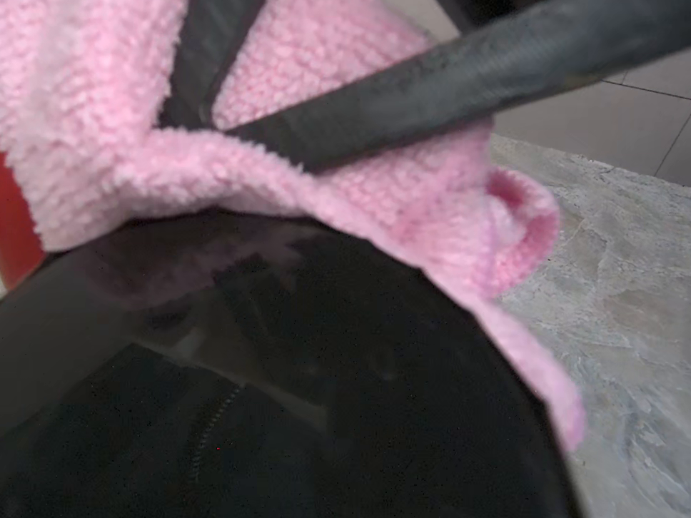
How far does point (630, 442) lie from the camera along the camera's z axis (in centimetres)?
31.5

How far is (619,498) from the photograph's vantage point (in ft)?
0.957

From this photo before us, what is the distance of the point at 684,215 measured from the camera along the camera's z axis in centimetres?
46.9

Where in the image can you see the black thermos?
(228,432)

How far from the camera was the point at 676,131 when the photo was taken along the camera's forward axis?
0.530m

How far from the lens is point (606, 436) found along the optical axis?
1.034 feet

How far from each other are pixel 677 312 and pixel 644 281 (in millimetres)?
27

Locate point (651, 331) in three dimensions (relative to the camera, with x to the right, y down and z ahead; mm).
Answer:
(188, 41, 374)

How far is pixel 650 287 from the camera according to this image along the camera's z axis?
0.404 meters

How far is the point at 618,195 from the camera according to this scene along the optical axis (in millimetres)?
477

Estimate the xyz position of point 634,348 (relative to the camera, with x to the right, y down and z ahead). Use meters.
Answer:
(0.172, 0.050, 0.361)

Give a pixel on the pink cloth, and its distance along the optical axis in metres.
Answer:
[95,61], 0.060 metres

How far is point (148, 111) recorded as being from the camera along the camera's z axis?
65 mm
